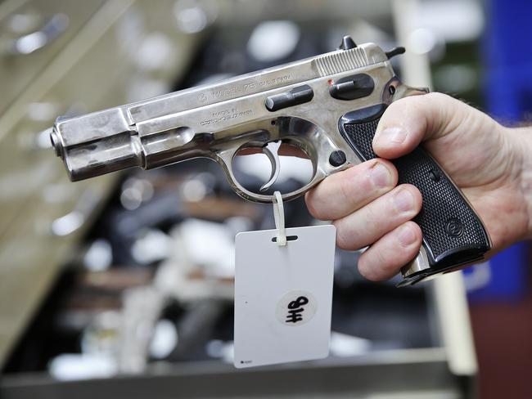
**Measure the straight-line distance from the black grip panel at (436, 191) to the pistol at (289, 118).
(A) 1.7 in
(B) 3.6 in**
B

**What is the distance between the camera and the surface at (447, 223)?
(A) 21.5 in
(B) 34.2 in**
A

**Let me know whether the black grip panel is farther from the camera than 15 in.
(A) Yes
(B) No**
A

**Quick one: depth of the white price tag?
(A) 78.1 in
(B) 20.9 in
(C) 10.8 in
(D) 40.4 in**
B

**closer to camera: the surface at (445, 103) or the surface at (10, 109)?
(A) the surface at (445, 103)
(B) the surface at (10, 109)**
A

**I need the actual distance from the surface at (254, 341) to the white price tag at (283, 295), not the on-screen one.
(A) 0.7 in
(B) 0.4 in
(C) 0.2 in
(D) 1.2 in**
D

